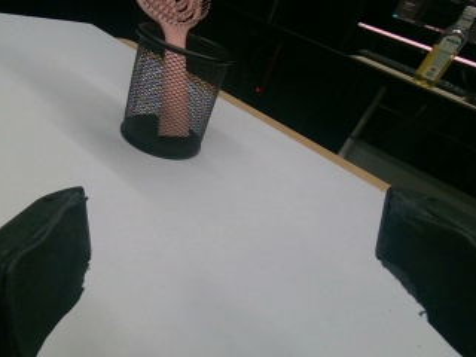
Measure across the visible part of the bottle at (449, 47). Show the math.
Physical size: about 7.4 cm
Opposite edges: (438, 39), (457, 53)
Size in pixels = sqrt((457 - 438)^2 + (53 - 39)^2) = 24 px
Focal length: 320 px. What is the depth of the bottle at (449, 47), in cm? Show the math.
Depth = focal length * physical size / size in pixels = 320 * 7.4 / 24 = 98.7 cm
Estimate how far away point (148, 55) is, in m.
0.263
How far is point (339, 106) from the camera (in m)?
1.643
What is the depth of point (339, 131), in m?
1.674
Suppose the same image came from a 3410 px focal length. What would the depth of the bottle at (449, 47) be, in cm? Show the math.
Depth = focal length * physical size / size in pixels = 3410 * 7.4 / 24 = 1051.4 cm
